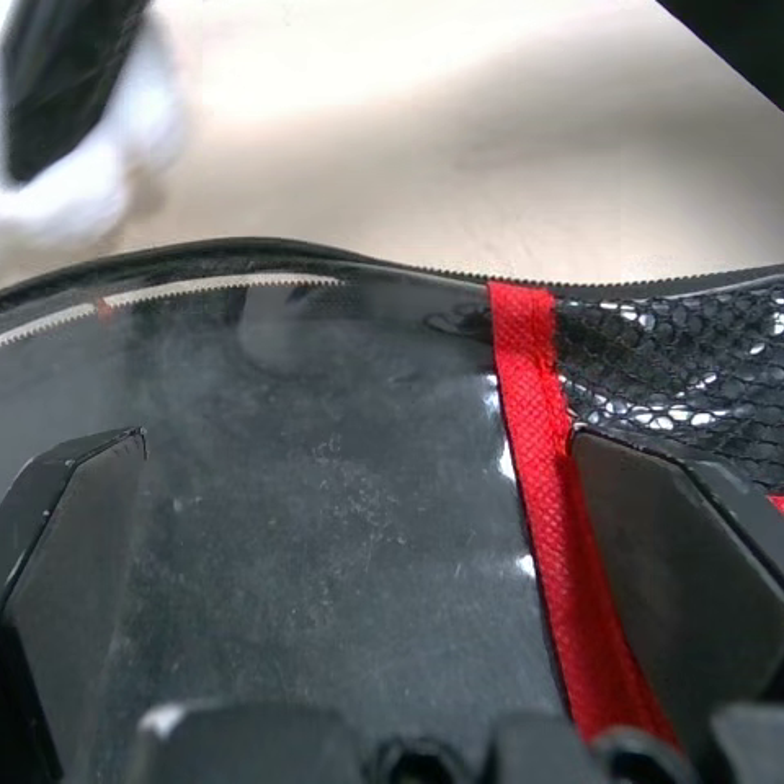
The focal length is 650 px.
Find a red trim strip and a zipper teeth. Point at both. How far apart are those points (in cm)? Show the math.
Red trim strip: at (544, 443), depth ≈ 10.9 cm
Zipper teeth: at (113, 301), depth ≈ 13.5 cm
Gap in the image plane ≈ 8.6 cm
Depth gap = 13.5 − 10.9 = 2.6 cm
Distance = √(gap in the image plane² + depth gap²) = √(8.6² + 2.6²) = 9.0 cm
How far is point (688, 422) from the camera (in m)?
0.106
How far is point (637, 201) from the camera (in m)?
0.170
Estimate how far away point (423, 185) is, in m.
0.185
